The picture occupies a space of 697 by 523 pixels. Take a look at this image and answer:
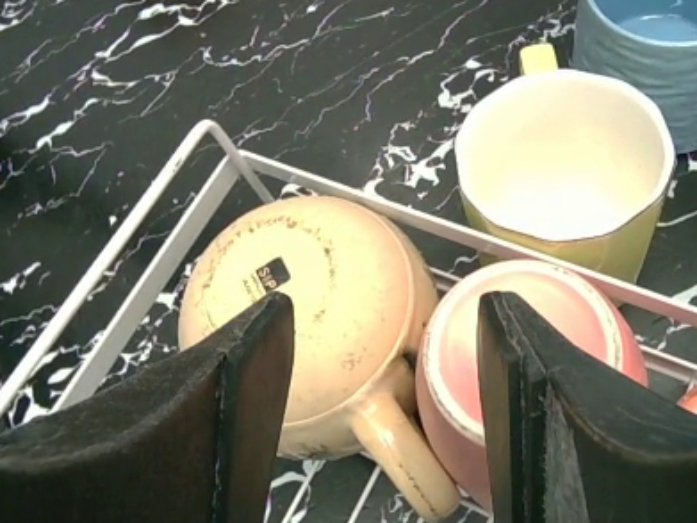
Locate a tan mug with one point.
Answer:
(307,307)

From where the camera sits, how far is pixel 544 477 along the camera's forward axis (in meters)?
0.092

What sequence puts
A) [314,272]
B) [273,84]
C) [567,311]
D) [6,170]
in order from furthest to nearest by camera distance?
[6,170]
[273,84]
[314,272]
[567,311]

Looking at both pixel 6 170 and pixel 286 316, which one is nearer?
pixel 286 316

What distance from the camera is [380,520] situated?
0.337 metres

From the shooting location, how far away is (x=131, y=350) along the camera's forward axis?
16.38 inches

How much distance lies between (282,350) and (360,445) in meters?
0.135

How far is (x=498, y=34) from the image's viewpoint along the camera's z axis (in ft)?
1.425

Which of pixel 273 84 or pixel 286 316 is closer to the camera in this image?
pixel 286 316

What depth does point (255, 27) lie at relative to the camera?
19.58 inches

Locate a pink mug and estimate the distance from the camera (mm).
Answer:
(450, 388), 201 mm

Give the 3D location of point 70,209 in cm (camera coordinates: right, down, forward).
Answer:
(-17.9, -3.4, 47.4)

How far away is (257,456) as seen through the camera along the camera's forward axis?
0.396ft

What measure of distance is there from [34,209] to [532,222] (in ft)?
1.167

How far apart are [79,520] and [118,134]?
460 mm

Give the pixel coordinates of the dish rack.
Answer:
[352,191]

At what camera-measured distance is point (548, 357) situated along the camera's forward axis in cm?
9.9

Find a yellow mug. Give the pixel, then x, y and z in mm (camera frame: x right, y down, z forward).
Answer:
[565,165], at (87, -39, 273)

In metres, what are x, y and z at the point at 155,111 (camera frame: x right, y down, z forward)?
(-0.130, -0.103, 0.489)

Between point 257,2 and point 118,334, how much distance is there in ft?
0.995

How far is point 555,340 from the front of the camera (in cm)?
10.8
